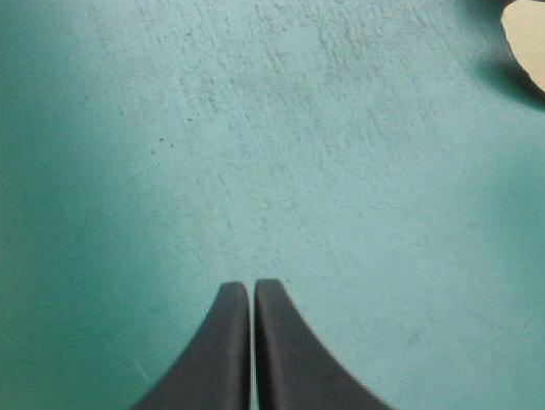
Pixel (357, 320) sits 368 millimeters from the camera.
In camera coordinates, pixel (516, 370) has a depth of 360 millimeters.
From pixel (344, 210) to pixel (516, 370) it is 156 millimeters.
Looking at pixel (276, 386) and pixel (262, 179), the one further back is pixel (262, 179).
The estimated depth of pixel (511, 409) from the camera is 350 millimeters.
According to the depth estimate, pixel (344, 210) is 401 millimeters from the camera.
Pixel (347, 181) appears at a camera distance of 412 millimeters.
